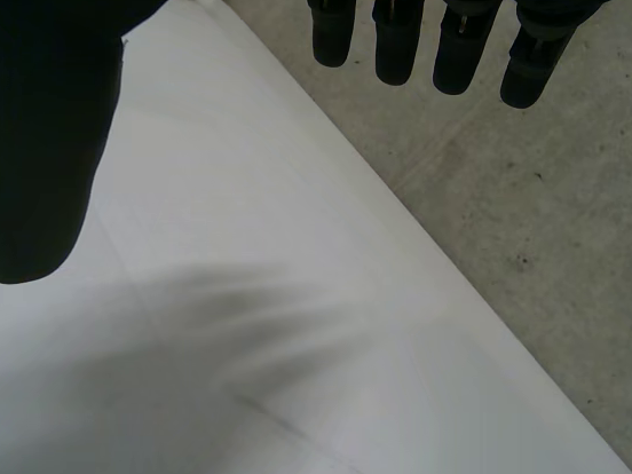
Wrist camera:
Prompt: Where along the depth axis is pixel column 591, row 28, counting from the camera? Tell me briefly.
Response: The camera is 23.0 in from pixel column 591, row 28.

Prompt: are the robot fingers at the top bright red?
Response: no, they're black

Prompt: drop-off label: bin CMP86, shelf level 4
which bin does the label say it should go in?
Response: bin CMP86

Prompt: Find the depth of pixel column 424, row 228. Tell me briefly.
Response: The camera is 27.7 in from pixel column 424, row 228.

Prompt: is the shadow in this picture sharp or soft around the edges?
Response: it's soft and blurry, with no crisp outline.

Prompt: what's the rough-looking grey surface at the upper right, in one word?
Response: floor

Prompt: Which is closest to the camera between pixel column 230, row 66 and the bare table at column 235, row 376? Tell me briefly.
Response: The bare table at column 235, row 376, I think.

